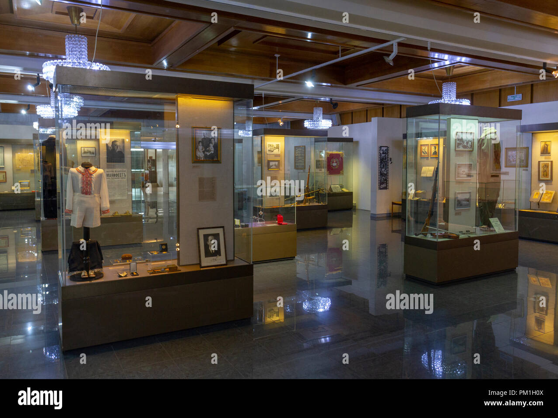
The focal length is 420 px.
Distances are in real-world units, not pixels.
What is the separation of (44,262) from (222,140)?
205 inches

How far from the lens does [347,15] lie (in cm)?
497

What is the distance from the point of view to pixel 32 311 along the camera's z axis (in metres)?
5.30

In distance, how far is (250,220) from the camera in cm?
499

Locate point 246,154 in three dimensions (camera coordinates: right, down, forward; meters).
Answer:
(-0.38, -0.65, 5.01)

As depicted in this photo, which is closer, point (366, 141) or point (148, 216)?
point (148, 216)

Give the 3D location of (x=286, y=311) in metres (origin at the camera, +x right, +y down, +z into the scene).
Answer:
(0.09, 1.26, 5.20)

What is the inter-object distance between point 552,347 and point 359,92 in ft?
29.1

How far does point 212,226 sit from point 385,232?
7449 millimetres

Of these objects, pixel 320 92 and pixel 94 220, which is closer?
pixel 94 220

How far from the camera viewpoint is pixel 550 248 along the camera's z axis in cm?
914

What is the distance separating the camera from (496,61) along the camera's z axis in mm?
7568

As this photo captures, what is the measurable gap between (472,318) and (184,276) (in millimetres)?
3364

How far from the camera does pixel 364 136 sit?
1586cm

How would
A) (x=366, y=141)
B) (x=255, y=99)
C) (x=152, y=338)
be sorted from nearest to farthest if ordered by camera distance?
(x=152, y=338) < (x=255, y=99) < (x=366, y=141)

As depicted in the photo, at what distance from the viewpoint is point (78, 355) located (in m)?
4.03

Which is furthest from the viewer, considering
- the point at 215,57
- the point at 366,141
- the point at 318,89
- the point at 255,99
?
the point at 366,141

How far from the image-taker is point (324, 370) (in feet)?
12.1

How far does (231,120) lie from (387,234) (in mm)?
7288

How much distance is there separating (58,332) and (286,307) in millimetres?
2599

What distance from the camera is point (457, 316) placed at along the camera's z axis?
504cm

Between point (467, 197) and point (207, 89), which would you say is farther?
point (467, 197)

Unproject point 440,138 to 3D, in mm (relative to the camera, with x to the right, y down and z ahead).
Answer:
(2418, -1055, 6335)
